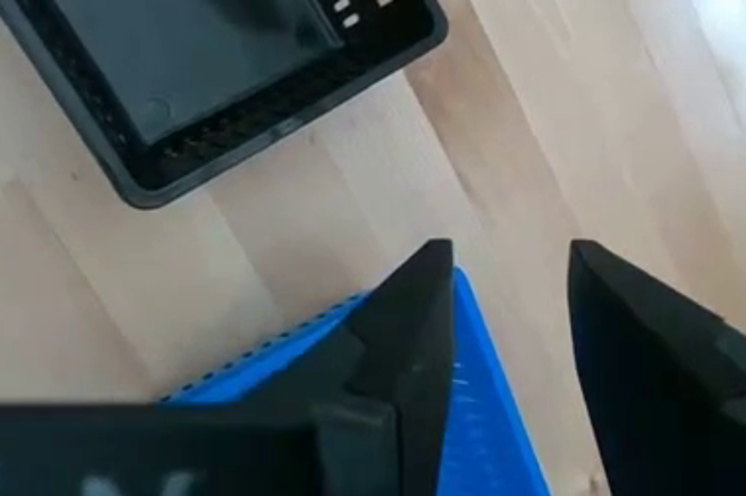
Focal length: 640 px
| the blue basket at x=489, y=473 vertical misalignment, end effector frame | 13.2 cm down |
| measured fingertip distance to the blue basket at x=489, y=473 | 15.4 cm |
